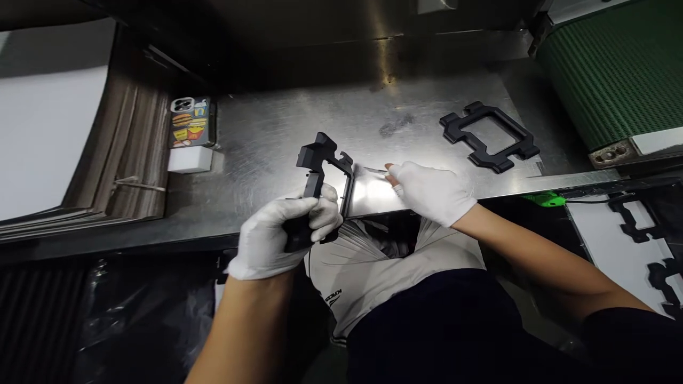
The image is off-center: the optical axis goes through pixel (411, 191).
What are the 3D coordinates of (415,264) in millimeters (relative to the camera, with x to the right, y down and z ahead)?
(10, 242, 432)

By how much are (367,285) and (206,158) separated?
482 mm

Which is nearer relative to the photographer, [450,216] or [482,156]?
[450,216]

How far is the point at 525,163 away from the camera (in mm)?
347

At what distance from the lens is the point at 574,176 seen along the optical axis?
33.8 cm

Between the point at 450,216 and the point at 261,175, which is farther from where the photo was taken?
the point at 261,175

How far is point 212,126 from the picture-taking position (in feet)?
1.186

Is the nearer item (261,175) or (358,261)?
(261,175)

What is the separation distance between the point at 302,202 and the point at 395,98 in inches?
14.23

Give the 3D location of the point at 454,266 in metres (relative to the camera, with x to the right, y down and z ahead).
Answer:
(0.107, 0.245, 0.427)

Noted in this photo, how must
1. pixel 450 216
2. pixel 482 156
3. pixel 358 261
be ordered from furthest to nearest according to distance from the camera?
pixel 358 261 → pixel 482 156 → pixel 450 216

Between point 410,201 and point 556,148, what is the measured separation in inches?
13.70

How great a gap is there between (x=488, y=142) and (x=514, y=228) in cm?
23.3

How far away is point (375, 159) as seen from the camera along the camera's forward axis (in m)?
0.340

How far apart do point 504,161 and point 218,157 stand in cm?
56.7

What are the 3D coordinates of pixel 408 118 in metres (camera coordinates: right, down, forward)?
(-0.005, -0.204, 0.369)

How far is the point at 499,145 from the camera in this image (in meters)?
0.355

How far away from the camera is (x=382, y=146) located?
0.350 m

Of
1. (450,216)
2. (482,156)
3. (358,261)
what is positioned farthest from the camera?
(358,261)

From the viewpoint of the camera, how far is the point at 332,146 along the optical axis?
0.243 metres

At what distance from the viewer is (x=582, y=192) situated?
45.0 cm

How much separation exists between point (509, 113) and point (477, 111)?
8.0 cm

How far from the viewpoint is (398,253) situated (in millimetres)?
664
